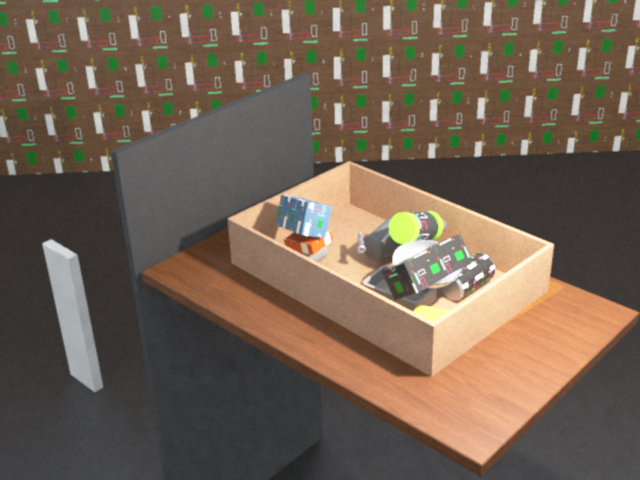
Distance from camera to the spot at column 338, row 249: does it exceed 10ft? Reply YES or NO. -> NO
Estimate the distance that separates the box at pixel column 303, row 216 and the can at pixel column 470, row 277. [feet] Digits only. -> 1.3
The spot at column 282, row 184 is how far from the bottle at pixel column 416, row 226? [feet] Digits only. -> 1.8
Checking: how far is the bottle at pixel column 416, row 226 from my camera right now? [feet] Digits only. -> 6.3
